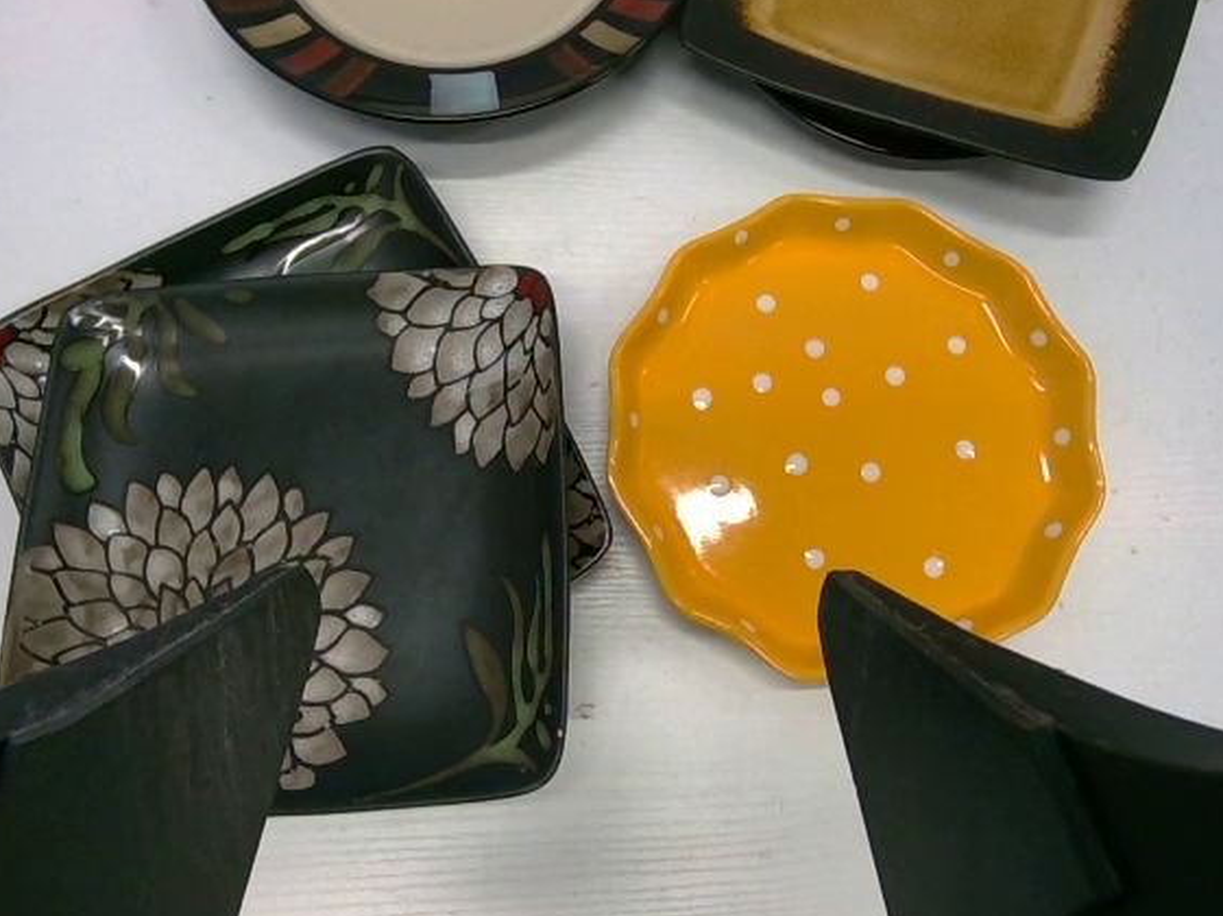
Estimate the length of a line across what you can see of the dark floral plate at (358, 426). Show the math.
Physical span ≈ 19.3 cm
Edges: (19, 549), (564, 535)
Span in the image = √((564 − 19)² + (549 − 535)²) = 545 px
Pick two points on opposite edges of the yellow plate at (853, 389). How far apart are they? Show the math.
Physical span ≈ 19.2 cm
Edges: (611, 481), (1091, 372)
Span in the image = √((1091 − 611)² + (481 − 372)²) = 492 px
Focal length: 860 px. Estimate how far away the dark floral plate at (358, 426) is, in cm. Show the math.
Distance = focal length × physical span / span in the image = 860 × 19.3 / 545 = 30.5 cm
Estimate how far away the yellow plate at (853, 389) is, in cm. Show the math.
Distance = focal length × physical span / span in the image = 860 × 19.2 / 492 = 33.6 cm
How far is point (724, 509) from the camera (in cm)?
33.2
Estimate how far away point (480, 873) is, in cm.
31.5
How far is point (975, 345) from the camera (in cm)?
34.5
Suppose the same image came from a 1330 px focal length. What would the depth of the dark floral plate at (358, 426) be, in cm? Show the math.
Distance = focal length × physical span / span in the image = 1330 × 19.3 / 545 = 47.1 cm
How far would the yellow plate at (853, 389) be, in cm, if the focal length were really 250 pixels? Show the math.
Distance = focal length × physical span / span in the image = 250 × 19.2 / 492 = 9.8 cm
